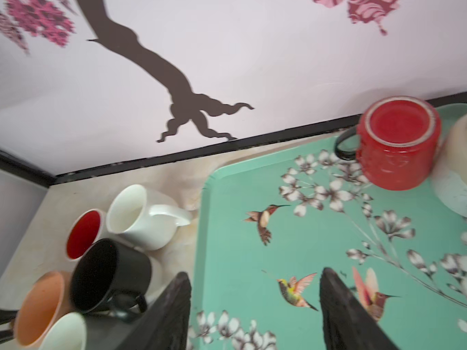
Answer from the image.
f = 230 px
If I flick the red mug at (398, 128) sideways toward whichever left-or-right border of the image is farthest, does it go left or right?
left
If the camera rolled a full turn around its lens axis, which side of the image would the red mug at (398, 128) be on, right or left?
right
